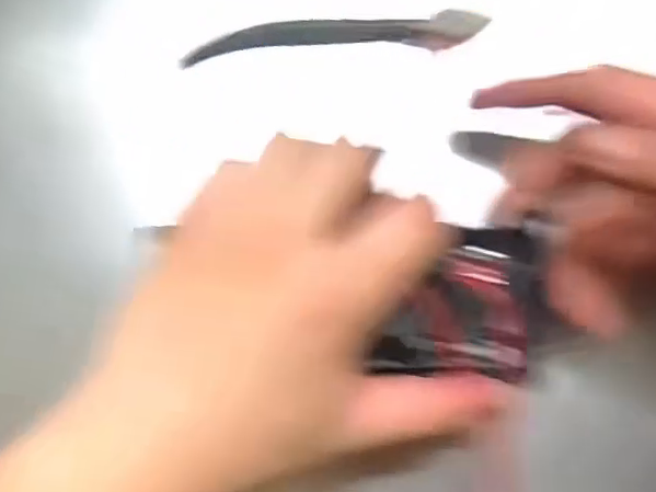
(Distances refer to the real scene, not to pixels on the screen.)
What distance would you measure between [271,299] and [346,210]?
39 millimetres

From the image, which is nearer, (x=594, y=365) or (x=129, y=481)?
(x=129, y=481)

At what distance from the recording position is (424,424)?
0.233 m

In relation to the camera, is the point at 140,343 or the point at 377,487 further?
the point at 377,487

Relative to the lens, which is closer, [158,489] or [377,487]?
[158,489]

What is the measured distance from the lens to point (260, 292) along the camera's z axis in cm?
21.5

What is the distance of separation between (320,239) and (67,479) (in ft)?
0.380

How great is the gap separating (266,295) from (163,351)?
3.9cm

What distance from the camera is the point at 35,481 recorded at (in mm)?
209

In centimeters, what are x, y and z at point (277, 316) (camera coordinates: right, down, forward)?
(-1.7, 2.4, 21.5)

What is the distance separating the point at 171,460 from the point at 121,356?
38 mm

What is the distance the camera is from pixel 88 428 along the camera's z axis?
208 mm

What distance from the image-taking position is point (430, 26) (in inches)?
11.58

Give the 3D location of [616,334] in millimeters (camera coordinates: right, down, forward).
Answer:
(111, 34, 260)

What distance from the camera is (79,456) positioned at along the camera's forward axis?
207mm

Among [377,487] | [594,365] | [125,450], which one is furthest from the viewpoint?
[377,487]

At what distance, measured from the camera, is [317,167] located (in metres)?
0.217

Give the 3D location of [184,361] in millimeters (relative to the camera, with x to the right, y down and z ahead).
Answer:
(-47, 38, 209)

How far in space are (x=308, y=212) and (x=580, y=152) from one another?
0.110 meters

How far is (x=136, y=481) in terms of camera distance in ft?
0.675

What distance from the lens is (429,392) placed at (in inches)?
9.32

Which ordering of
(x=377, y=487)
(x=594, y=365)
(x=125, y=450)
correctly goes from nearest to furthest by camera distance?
(x=125, y=450)
(x=594, y=365)
(x=377, y=487)

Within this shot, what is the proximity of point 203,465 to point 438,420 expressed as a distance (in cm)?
8.5
